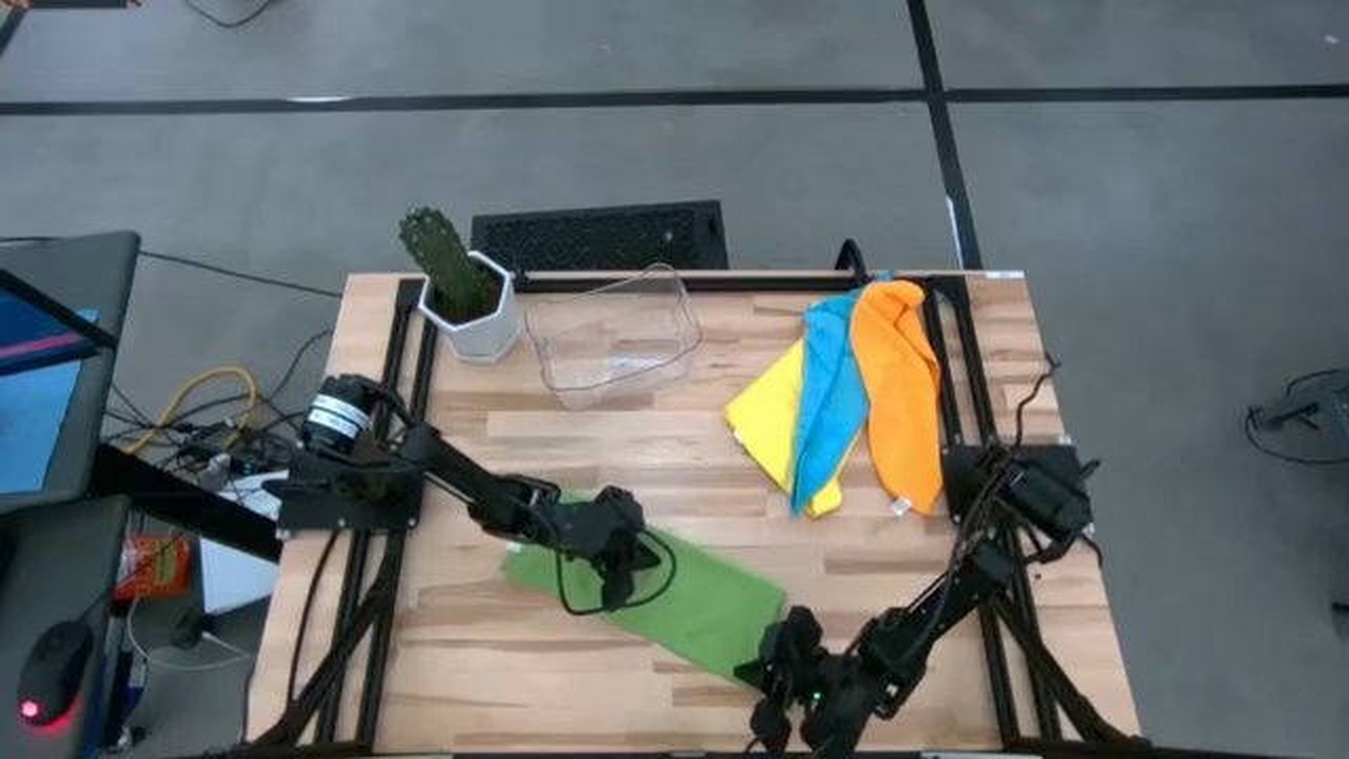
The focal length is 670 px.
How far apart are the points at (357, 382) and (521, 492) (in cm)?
25.2
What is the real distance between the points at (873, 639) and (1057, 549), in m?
0.223
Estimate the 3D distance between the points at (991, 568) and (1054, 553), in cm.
6.1
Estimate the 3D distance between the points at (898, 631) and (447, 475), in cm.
52.7
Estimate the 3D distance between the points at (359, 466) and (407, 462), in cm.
4.6
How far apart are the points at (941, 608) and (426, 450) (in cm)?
56.4
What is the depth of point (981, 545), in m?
0.659
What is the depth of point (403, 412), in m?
0.708
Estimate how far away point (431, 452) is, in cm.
71.1
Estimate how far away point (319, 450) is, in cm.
66.4
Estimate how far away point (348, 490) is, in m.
0.902
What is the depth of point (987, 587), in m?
0.658
